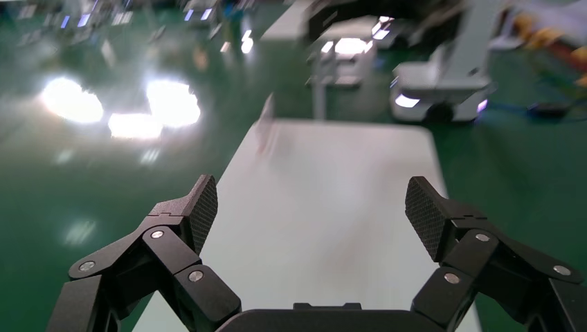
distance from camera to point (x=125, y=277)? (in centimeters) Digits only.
10

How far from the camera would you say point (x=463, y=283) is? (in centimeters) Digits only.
8

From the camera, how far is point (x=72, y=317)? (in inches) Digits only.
3

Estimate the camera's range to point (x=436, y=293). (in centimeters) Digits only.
8

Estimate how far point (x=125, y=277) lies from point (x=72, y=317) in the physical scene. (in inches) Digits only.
1

